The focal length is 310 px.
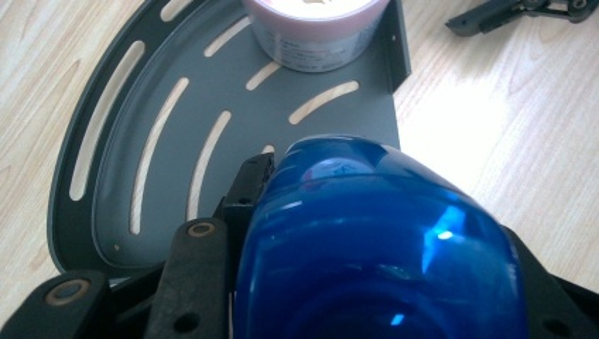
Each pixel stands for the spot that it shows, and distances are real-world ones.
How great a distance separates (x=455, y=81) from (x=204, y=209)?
0.667 ft

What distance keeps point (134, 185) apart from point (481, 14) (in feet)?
0.845

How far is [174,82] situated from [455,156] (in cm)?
20.9

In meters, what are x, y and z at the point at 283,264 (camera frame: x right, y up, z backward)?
(-0.003, -0.019, -0.062)

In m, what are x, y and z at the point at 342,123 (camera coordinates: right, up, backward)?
(0.030, 0.033, -0.219)

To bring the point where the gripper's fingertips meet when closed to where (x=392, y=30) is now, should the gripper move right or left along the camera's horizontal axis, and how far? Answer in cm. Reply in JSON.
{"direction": "right", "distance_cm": 5.0}

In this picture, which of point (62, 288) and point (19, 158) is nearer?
point (62, 288)

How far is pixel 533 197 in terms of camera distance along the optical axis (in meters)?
0.214

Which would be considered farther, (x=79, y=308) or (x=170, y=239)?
(x=170, y=239)

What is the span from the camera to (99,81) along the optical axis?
189 millimetres

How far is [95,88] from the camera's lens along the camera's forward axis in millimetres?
188

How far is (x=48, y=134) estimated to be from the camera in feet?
0.733

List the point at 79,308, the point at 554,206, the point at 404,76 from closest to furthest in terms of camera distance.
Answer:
the point at 79,308 → the point at 404,76 → the point at 554,206

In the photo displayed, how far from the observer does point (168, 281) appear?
0.062 metres

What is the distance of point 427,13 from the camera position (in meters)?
0.226

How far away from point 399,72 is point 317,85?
2.23 inches

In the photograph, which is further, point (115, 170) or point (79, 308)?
point (115, 170)

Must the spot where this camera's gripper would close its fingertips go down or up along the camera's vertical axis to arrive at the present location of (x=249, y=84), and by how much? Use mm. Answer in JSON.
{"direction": "up", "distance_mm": 70}

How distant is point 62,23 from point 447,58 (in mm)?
288

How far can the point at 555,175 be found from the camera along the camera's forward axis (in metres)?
0.215

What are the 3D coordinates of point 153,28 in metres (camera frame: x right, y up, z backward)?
(-0.098, 0.095, -0.204)

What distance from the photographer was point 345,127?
21.8cm

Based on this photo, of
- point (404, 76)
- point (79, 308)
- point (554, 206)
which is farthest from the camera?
point (554, 206)

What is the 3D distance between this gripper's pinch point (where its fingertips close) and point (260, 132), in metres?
0.118

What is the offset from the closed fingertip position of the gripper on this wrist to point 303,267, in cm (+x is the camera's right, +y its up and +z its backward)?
(-0.9, -1.2, 5.2)

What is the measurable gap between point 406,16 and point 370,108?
0.076 meters

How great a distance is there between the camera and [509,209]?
0.214m
